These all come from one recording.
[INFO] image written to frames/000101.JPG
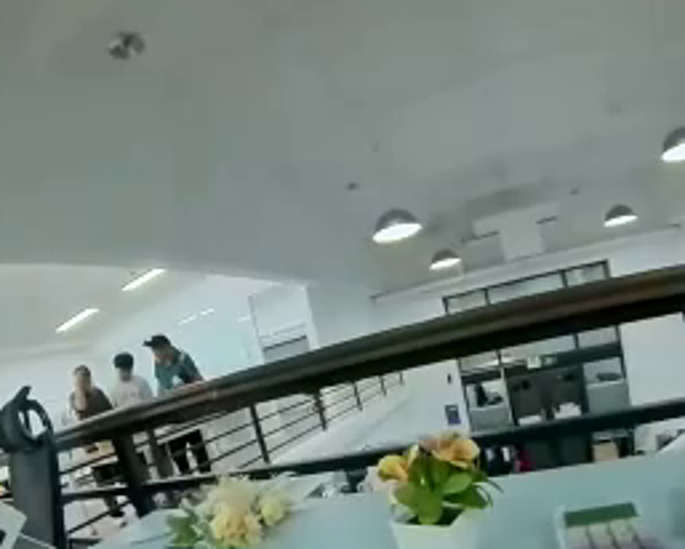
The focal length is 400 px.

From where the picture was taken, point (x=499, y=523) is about 1.2 ft away.
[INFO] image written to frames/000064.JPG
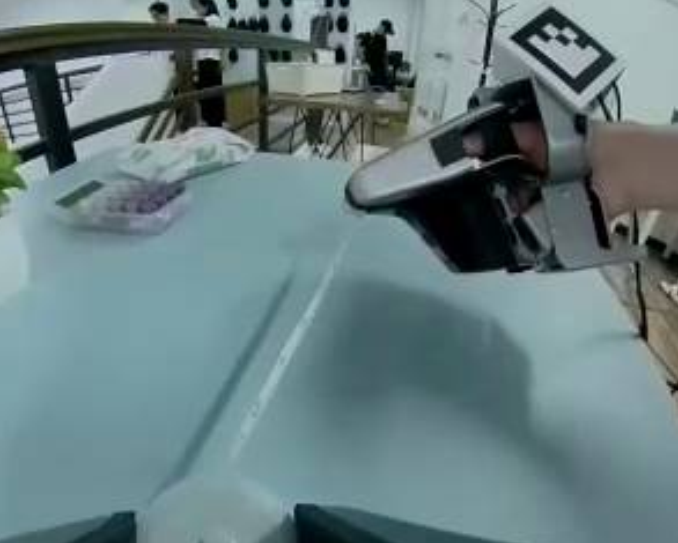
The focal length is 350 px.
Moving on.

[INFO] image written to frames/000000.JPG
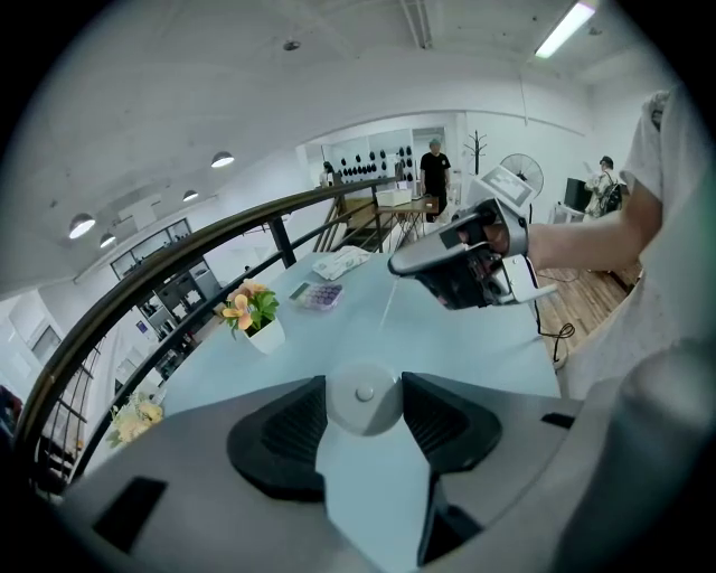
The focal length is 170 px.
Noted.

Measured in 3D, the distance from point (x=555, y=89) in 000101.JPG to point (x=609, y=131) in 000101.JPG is 3.3 ft.
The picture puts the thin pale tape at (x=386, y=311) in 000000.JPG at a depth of 1.2 ft.
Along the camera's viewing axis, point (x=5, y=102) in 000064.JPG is 10.7 ft out.
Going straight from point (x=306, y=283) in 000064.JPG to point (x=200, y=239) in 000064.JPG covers 0.4 ft.
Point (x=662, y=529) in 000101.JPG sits 0.8 ft from the camera.
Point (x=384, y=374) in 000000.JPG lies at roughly 0.3 ft from the camera.
